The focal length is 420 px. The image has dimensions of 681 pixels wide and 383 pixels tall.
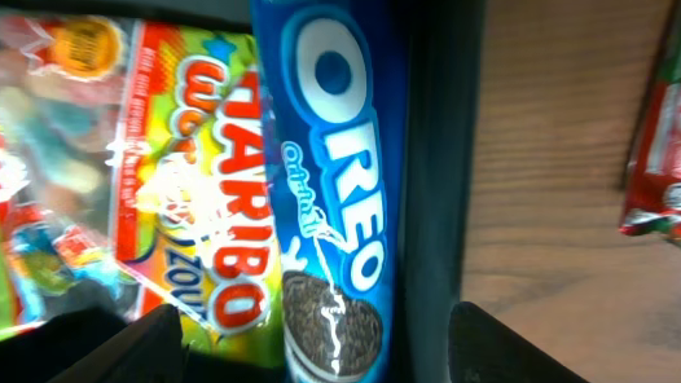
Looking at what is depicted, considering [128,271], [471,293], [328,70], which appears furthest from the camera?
[471,293]

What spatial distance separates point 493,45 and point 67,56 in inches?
6.23

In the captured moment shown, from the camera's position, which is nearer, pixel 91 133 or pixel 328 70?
pixel 328 70

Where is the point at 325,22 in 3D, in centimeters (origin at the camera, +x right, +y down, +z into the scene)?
(-0.4, -4.9, 11.9)

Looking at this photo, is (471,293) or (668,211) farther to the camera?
(471,293)

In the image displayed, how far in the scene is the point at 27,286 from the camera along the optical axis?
169 mm

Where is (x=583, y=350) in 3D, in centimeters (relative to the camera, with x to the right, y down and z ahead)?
(11.5, 7.6, 20.9)

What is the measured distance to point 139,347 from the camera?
0.074 m

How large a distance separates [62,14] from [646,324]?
28.1 centimetres

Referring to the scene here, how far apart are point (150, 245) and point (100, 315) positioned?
0.045 m

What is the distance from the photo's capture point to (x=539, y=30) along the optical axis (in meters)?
0.162

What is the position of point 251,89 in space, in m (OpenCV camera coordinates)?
(-0.033, -0.038, 0.155)

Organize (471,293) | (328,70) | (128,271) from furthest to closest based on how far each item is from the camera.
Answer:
(471,293), (128,271), (328,70)

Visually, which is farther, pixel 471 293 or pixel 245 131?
pixel 471 293

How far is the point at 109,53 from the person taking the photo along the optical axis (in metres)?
0.145

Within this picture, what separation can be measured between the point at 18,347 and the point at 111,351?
0.149m

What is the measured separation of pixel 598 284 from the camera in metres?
0.198

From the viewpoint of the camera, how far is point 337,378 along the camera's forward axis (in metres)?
0.140

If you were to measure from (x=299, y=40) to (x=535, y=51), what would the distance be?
0.098m

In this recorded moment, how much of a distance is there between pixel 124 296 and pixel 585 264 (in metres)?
0.204

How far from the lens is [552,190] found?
0.183 m

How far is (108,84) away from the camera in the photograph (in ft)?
0.481

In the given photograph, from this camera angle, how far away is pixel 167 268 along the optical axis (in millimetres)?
173
